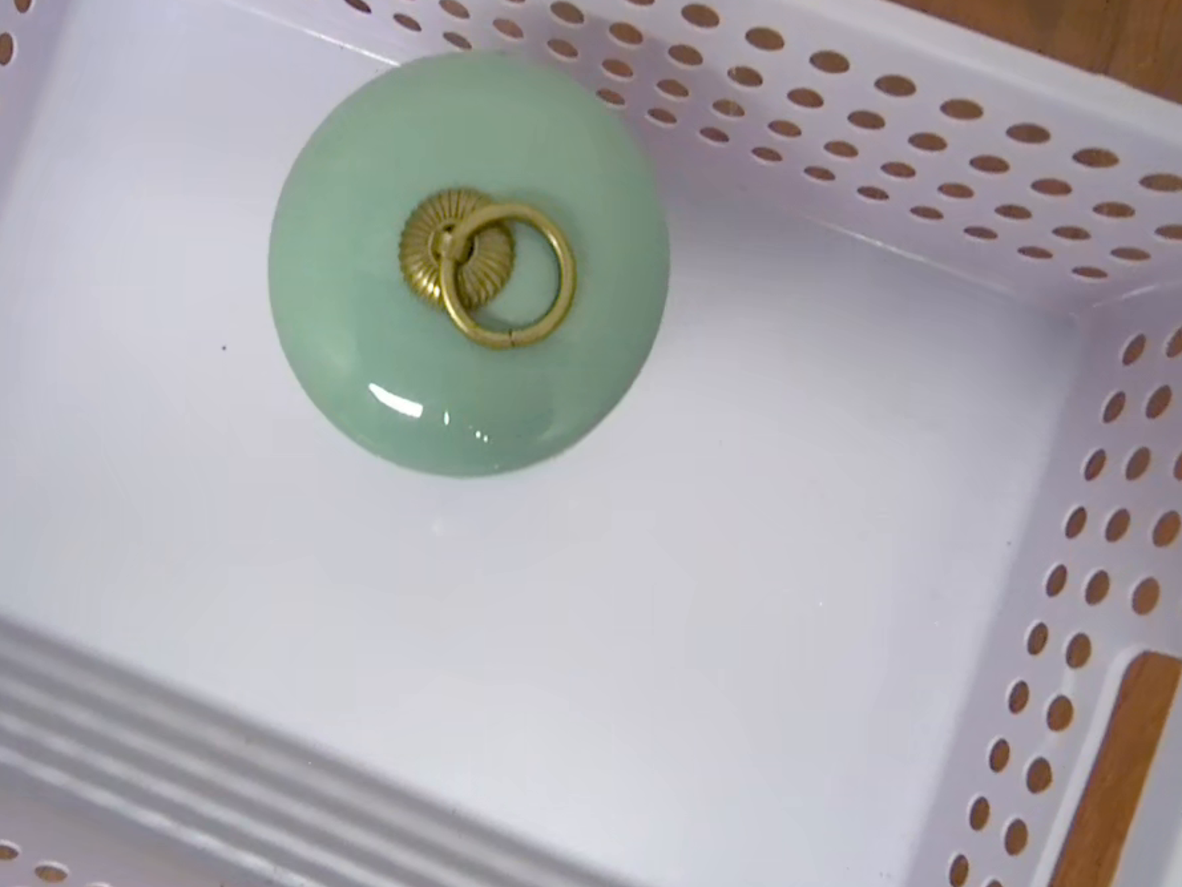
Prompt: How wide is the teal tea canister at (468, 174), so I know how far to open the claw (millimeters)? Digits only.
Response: 77

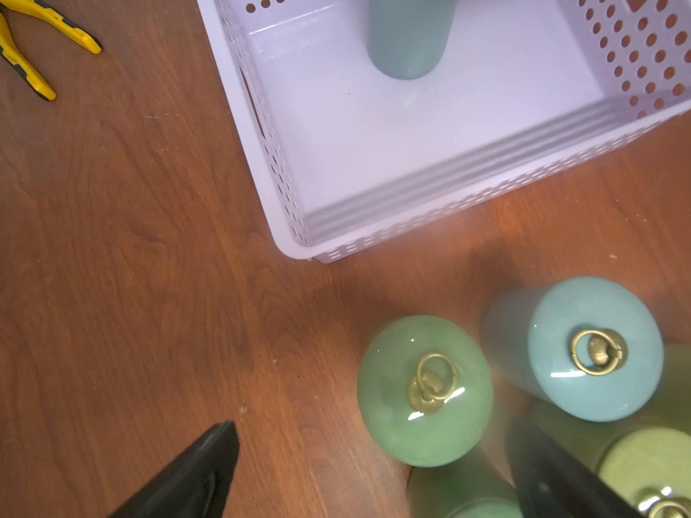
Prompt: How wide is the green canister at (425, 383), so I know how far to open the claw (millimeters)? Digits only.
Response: 78

